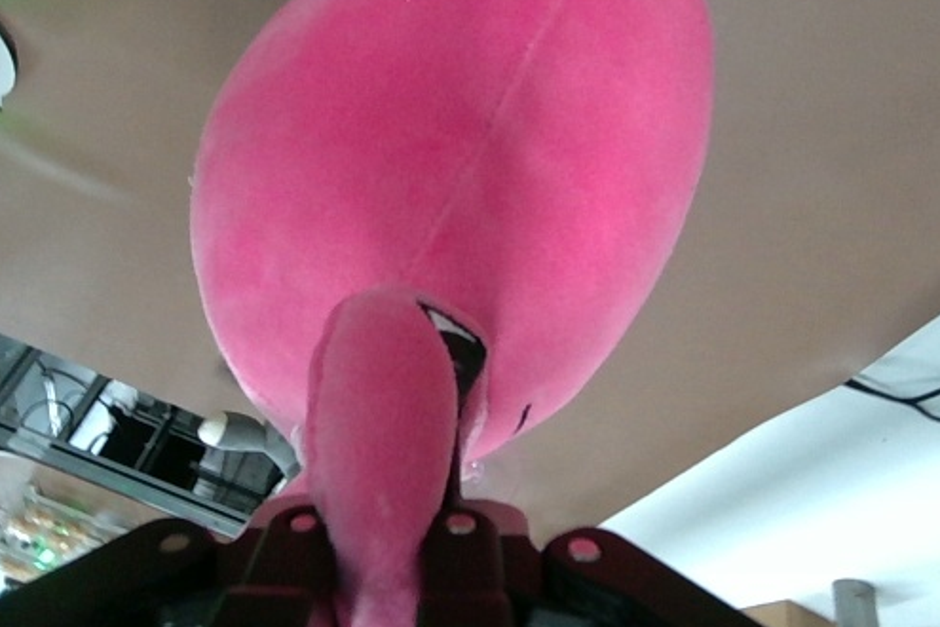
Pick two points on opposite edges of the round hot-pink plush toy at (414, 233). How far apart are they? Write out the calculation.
True size ≈ 13.0 cm
Endpoints: (217, 105), (604, 357)
Apparent size = √((604 - 217)² + (357 - 105)²) = 462 px
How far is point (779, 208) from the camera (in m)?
0.669
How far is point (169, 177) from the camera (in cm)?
86.5
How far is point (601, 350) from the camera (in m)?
0.202
